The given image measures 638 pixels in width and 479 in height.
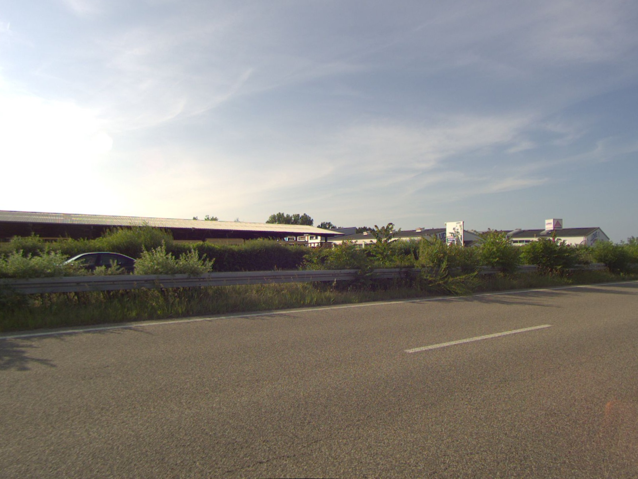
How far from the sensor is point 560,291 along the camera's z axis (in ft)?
44.4

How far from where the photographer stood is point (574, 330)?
7.23 m

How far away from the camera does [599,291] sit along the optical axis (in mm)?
13712

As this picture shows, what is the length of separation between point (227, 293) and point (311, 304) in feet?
6.66

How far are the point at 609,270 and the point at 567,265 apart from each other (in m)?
3.29

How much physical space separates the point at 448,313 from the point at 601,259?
18.0 metres

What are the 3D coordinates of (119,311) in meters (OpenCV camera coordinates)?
(-3.93, 1.36, 7.55)

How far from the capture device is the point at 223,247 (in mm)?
31761

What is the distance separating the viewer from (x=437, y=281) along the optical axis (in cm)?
1287

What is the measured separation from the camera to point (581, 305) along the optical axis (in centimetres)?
1027

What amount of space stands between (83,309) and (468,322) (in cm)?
738

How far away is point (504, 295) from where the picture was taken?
39.1 ft

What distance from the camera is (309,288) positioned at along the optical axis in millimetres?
10812

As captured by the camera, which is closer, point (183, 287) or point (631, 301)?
point (183, 287)

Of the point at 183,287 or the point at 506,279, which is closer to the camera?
the point at 183,287

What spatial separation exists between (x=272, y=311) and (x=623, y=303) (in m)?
9.43

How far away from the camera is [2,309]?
22.5ft

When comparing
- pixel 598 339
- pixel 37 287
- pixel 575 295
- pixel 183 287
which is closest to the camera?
pixel 598 339

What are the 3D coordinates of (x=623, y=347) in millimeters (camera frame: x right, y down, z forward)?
(4646, 1579, 6204)

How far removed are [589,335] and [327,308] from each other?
191 inches

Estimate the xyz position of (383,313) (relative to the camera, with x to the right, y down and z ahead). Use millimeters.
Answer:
(1375, 1522, 8460)

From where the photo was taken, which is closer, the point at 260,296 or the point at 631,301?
the point at 260,296

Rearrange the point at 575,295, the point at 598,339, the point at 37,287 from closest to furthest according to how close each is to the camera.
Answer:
the point at 598,339 < the point at 37,287 < the point at 575,295
